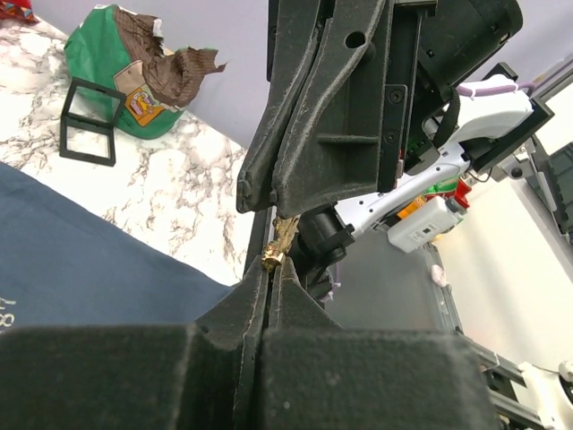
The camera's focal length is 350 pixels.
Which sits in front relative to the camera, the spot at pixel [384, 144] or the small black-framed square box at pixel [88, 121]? spot at pixel [384, 144]
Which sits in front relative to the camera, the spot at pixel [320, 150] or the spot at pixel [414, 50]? spot at pixel [320, 150]
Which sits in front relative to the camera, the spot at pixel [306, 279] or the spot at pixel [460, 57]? spot at pixel [460, 57]
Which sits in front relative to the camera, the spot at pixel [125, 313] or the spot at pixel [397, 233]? spot at pixel [125, 313]
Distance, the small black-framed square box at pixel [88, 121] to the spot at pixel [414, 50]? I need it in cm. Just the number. 50.4
